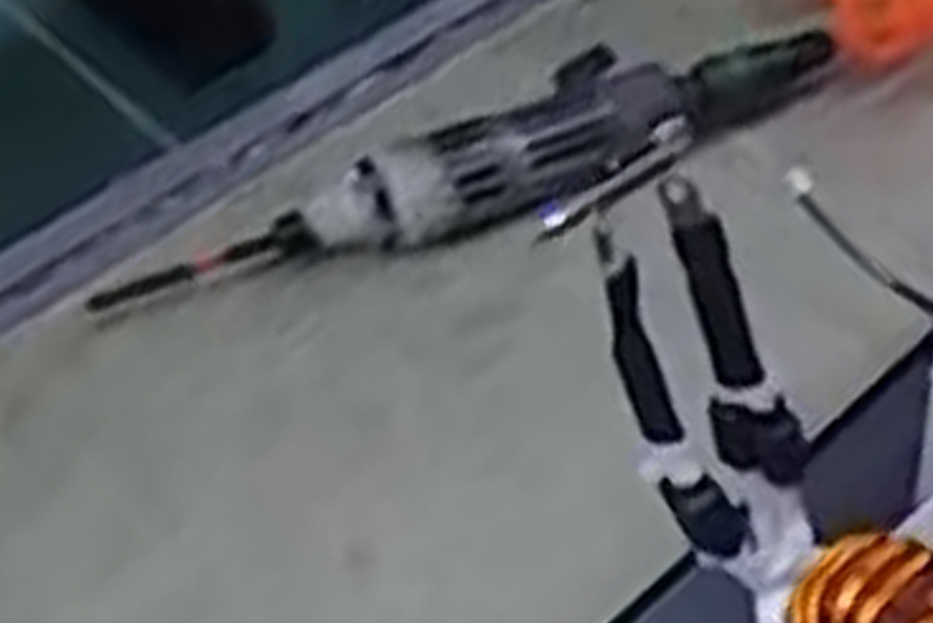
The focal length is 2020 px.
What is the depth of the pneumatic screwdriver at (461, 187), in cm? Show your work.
Edge pixels: (89, 306), (833, 43)
Real size across the line of sight ≈ 33.2 cm
Size in pixels = √((833 - 89)² + (306 - 43)²) = 789 px
Distance = focal length · real size / size in pixels = 2020 · 33.2 / 789 = 85.0 cm
